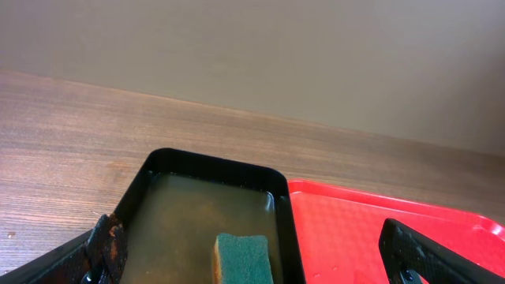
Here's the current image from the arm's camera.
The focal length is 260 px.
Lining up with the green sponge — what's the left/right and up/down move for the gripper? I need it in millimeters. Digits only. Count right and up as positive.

[-11, -132]

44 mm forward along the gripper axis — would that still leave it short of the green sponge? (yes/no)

yes

